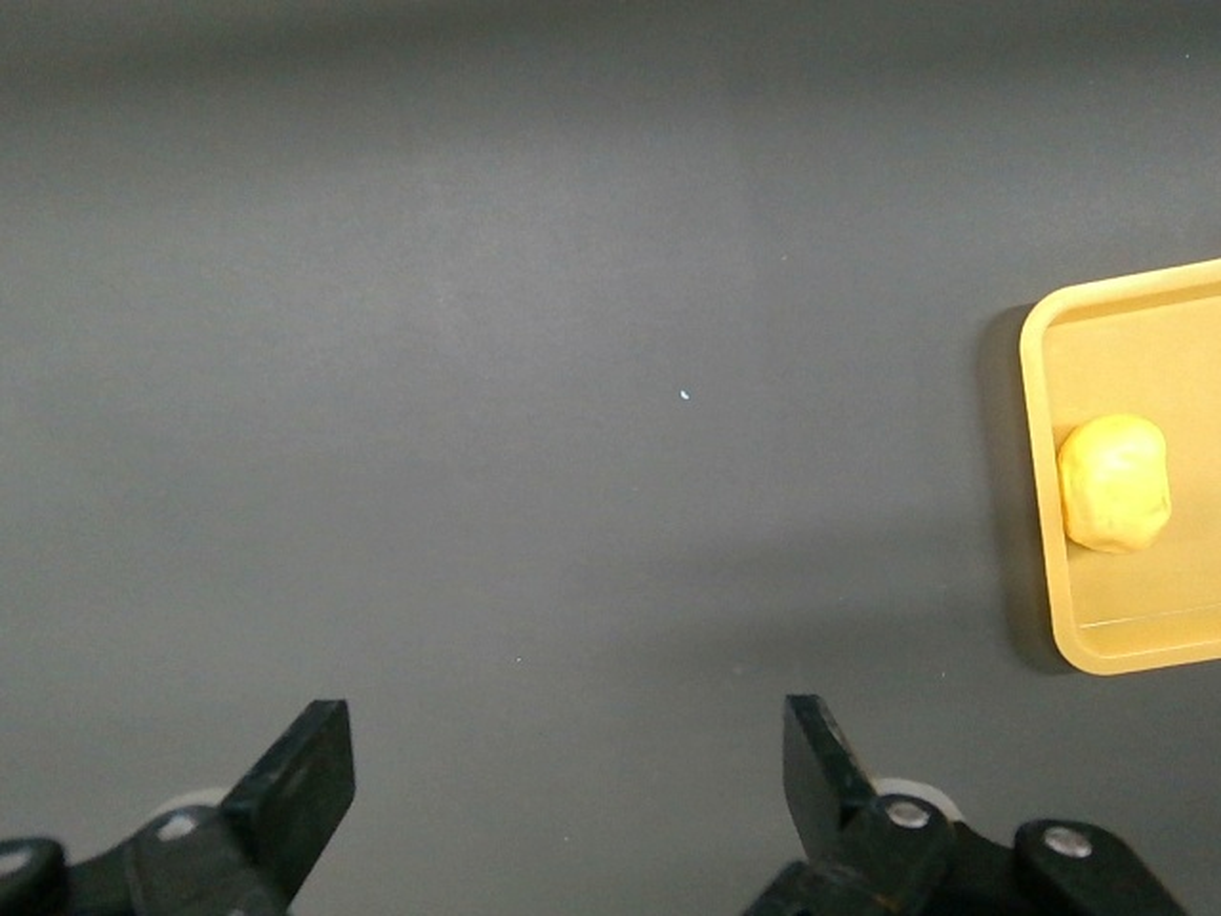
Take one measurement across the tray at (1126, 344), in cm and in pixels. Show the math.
Actual span ≈ 26.3 cm
Opposite edges: (1120, 277), (1120, 672)
Span in the image = 672 − 277 = 395 px
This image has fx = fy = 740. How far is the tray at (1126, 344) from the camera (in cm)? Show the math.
Distance = focal length × actual span / span in the image = 740 × 26.3 / 395 = 49.3 cm
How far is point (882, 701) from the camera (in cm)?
53.1
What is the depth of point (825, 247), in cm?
50.1
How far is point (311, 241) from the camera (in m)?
0.512
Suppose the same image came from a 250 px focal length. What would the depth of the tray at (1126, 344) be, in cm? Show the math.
Distance = focal length × actual span / span in the image = 250 × 26.3 / 395 = 16.6 cm
